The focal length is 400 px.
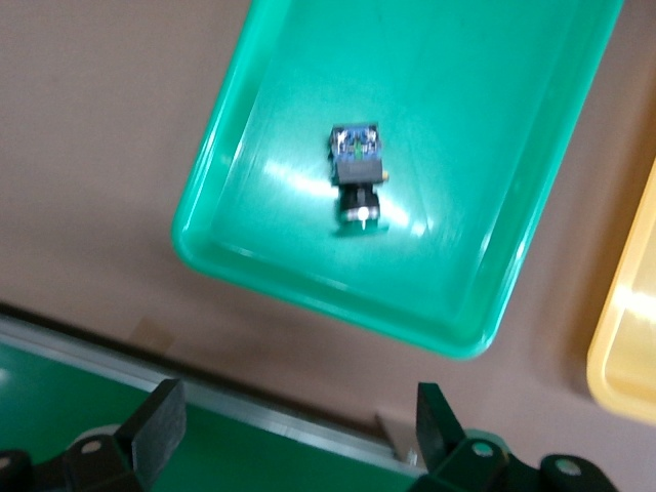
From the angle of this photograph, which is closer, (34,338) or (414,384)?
(34,338)

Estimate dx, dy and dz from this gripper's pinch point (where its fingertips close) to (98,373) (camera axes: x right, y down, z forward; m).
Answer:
(-0.125, 0.014, 0.067)

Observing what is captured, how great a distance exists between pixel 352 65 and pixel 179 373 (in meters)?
0.272

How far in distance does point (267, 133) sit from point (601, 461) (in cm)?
39.9

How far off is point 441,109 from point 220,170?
177 mm

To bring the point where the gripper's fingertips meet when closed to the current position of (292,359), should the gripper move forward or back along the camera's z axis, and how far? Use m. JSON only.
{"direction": "forward", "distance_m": 0.150}

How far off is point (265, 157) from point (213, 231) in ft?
0.225

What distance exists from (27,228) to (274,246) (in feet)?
0.593

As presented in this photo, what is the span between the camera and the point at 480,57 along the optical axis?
0.312 metres

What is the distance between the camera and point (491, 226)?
1.055 feet

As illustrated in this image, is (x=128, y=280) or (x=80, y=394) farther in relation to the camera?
(x=128, y=280)

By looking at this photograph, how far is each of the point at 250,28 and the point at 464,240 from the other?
8.84 inches

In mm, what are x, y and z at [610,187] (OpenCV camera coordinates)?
(235, -51, 330)

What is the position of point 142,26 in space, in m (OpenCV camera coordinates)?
(-0.137, -0.162, 0.287)

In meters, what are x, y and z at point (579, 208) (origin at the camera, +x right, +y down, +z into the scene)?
(0.208, -0.033, 0.328)

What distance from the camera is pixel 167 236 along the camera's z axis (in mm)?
298

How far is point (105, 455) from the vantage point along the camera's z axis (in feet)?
0.336

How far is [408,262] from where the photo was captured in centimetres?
31.7

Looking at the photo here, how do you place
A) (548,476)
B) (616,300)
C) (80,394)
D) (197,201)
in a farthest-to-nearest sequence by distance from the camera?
(616,300) → (197,201) → (80,394) → (548,476)

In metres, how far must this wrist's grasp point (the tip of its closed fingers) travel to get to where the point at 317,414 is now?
0.171

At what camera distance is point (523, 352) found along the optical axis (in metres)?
0.332

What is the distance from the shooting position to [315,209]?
0.308 m

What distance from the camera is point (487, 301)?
0.312 meters

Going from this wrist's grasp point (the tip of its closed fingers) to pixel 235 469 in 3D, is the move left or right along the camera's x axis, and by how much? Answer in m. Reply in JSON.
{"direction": "left", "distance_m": 0.048}

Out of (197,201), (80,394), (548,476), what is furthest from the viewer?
(197,201)

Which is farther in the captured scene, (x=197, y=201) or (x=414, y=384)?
(x=414, y=384)

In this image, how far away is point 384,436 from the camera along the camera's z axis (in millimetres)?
298
